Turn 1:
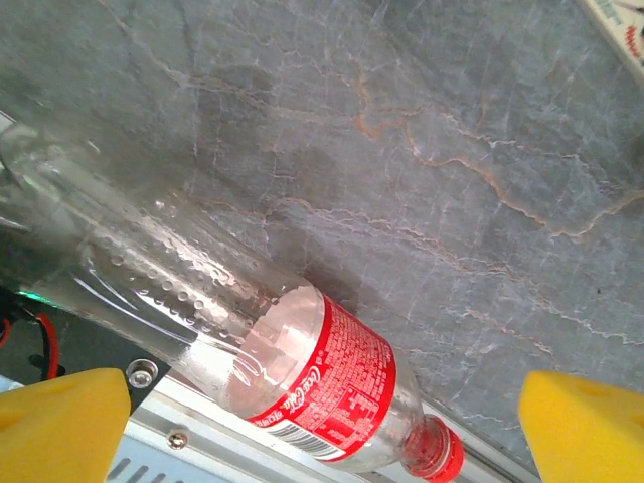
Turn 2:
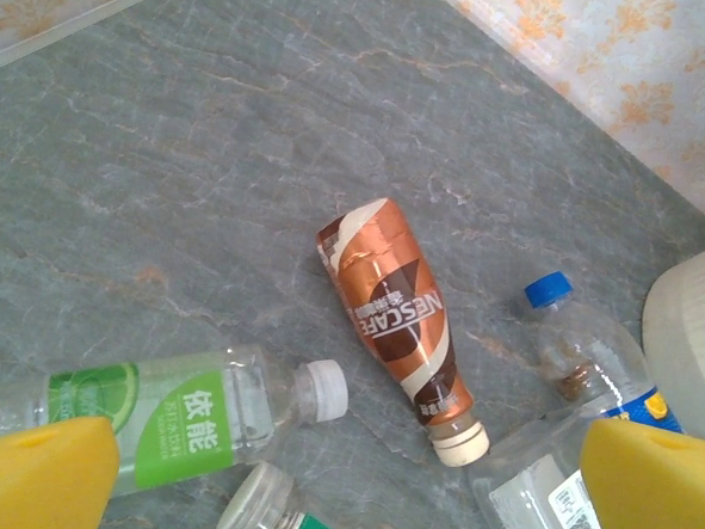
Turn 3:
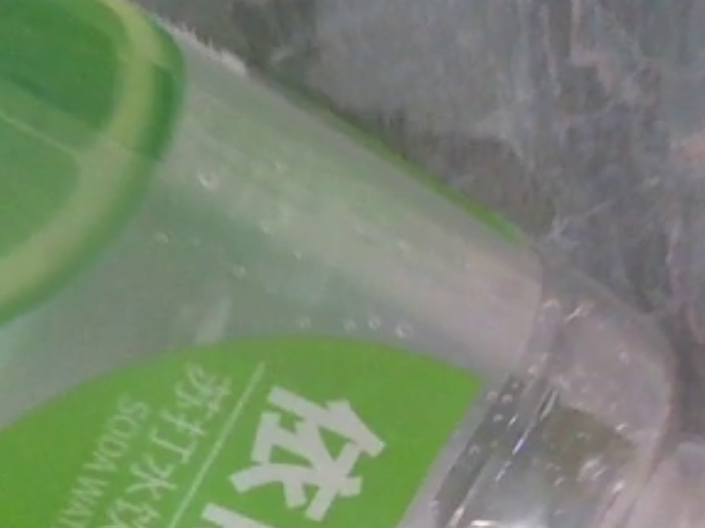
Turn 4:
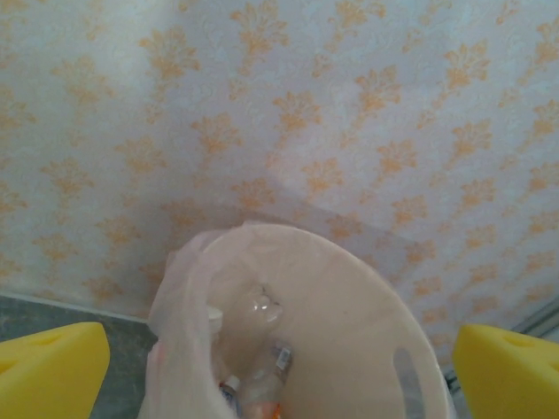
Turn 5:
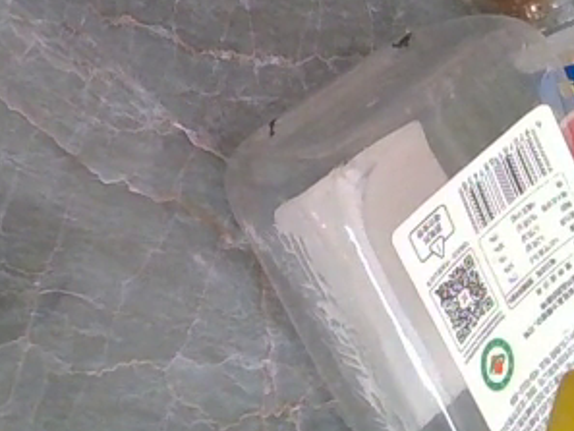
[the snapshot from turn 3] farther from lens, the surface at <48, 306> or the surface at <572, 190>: surface at <572, 190>
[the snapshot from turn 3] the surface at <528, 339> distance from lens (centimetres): 9.7
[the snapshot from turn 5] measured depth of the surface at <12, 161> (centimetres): 18.6
